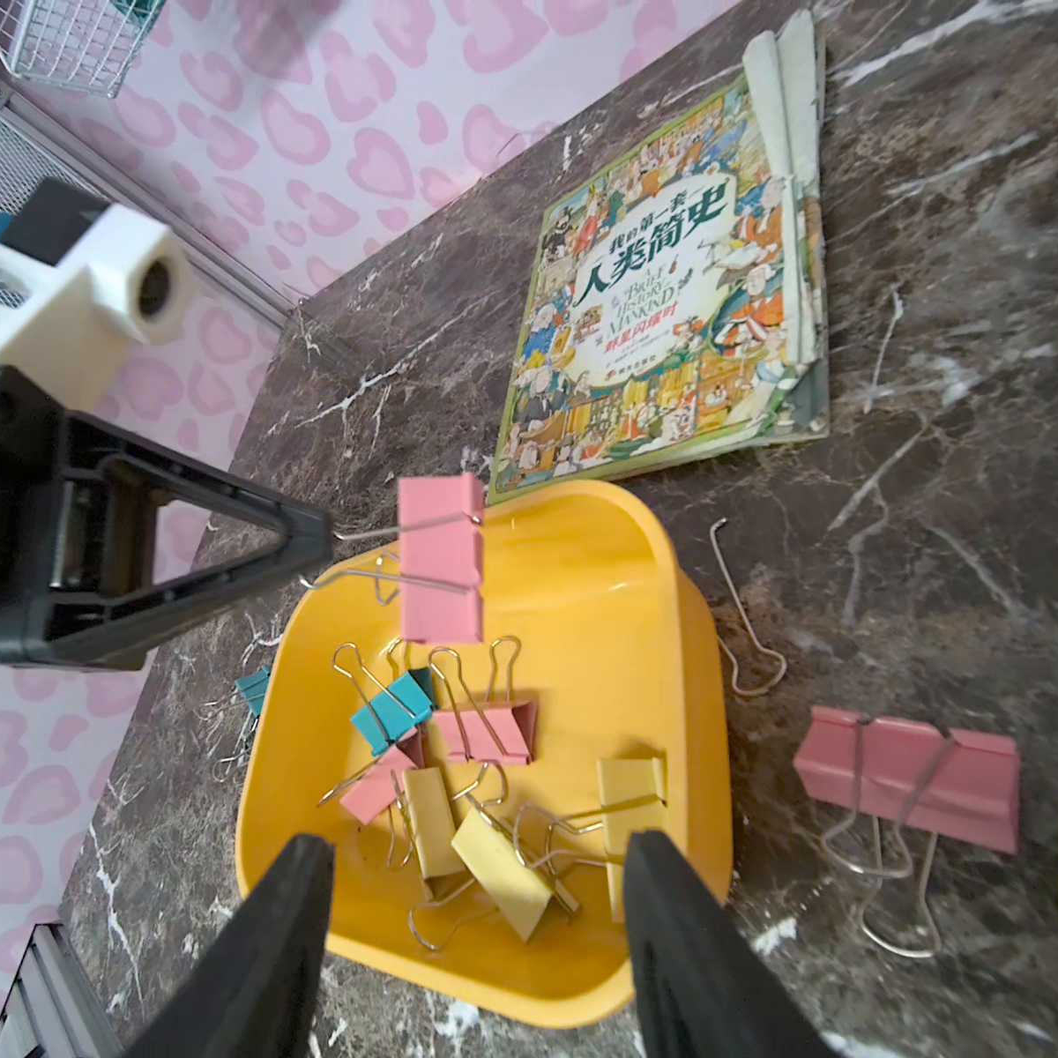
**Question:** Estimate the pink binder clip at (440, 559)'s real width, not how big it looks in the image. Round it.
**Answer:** about 0.03 m

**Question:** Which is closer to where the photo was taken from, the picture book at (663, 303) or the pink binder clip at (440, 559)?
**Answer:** the pink binder clip

